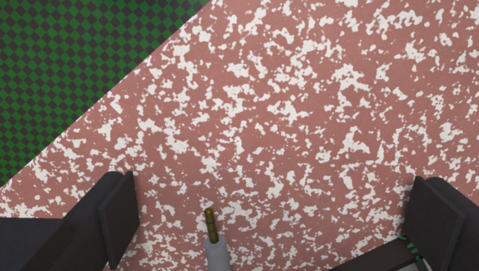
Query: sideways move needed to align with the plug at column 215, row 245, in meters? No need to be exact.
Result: Just about 0.02 meters to the left.
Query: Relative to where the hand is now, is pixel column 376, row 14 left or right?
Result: Right.
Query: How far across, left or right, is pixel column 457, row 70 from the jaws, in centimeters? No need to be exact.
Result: Maybe 6 centimeters to the right.
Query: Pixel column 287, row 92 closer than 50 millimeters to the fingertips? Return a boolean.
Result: True
